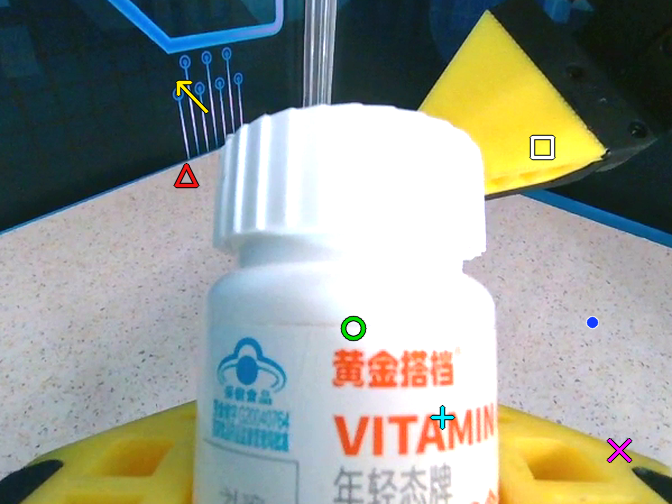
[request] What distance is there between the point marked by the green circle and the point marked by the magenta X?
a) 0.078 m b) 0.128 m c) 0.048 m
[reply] c
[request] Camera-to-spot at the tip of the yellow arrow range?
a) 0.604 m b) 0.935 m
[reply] a
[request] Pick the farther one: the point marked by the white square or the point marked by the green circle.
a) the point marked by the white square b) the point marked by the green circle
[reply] a
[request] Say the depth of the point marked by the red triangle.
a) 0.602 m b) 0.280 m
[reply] a
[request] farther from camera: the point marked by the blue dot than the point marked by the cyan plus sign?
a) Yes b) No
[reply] a
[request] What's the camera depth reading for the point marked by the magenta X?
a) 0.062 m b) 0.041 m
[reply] a
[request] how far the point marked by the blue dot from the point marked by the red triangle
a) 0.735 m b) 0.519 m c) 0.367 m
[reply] b
